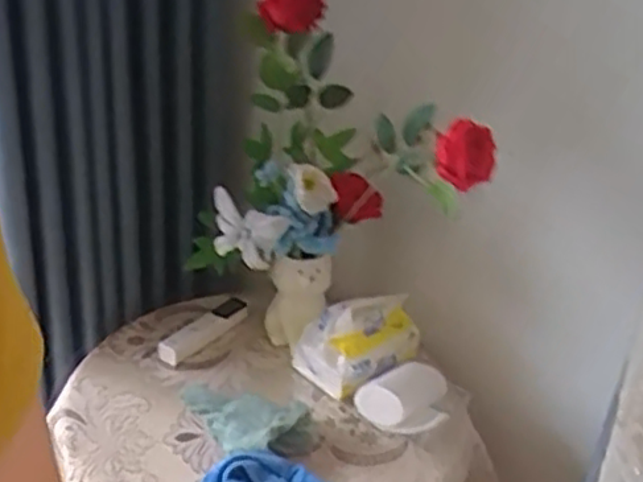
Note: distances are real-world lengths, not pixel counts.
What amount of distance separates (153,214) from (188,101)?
0.16 m

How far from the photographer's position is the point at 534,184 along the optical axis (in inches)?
33.48

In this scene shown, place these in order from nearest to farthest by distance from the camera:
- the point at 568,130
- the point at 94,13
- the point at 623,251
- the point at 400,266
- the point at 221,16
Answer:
1. the point at 568,130
2. the point at 623,251
3. the point at 94,13
4. the point at 221,16
5. the point at 400,266

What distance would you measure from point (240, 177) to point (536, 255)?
1.322 ft

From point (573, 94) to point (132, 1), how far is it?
20.60 inches

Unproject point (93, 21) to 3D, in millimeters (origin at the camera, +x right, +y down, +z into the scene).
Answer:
(-258, -248, 891)

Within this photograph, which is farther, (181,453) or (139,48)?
(139,48)

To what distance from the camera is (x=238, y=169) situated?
1.08 m

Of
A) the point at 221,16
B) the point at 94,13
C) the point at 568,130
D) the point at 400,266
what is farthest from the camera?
the point at 400,266

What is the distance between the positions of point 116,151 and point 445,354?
0.56 meters

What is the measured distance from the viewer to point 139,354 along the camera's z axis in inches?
39.40

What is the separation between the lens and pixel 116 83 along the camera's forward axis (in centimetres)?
94.1

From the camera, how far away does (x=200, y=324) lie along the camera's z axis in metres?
1.01

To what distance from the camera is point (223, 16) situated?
3.273 ft

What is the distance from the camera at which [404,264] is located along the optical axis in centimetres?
118.3

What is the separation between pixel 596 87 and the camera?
1.955ft

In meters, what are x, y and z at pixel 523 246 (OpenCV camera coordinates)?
(0.240, 0.007, 0.948)

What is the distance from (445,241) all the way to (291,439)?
1.225 feet

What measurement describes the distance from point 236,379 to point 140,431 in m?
0.14

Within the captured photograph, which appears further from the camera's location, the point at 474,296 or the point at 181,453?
the point at 474,296

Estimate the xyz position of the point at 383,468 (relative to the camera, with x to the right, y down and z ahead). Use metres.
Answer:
(0.068, 0.249, 0.859)

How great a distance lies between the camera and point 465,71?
0.75 m
